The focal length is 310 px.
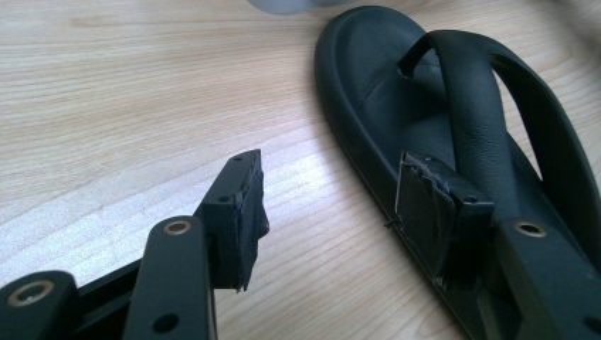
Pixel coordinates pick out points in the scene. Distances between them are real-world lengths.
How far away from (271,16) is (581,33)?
37.5 centimetres

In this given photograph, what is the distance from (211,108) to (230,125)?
1.4 cm

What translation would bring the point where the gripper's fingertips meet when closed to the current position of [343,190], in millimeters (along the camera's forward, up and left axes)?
(61, -4, -15)

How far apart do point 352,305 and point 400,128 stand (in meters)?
0.10

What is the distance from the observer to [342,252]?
159mm

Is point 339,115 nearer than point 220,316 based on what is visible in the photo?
No

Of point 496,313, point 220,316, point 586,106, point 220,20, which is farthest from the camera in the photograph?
point 586,106

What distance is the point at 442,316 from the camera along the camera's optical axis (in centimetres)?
16.2

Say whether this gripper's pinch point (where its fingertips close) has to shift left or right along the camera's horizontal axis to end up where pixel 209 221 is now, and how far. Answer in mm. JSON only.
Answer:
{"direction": "left", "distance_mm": 32}

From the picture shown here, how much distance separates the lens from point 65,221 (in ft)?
0.42

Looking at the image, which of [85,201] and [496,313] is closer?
[496,313]

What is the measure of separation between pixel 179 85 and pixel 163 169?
5.0cm

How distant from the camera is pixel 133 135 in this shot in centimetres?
15.0

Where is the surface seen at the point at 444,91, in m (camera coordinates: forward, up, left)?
(0.205, 0.053, -0.096)

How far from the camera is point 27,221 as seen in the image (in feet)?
0.41

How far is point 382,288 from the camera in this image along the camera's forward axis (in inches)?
6.22

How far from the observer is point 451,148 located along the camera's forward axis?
0.19 meters

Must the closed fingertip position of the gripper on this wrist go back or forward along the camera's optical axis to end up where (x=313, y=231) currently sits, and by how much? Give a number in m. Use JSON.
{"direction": "forward", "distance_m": 0.046}

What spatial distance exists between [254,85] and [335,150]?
62 mm

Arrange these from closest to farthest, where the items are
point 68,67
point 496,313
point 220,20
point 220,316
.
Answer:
point 496,313
point 220,316
point 68,67
point 220,20

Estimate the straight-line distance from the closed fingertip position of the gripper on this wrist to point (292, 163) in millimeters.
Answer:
60

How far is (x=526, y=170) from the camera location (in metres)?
0.19

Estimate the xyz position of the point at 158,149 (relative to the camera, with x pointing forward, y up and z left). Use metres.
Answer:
(0.151, 0.010, 0.070)

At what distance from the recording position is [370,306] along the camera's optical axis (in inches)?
6.01

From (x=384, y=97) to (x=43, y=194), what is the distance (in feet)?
0.60

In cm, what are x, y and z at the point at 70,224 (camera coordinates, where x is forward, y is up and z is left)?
(12.7, -2.3, 9.6)

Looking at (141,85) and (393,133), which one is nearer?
(141,85)
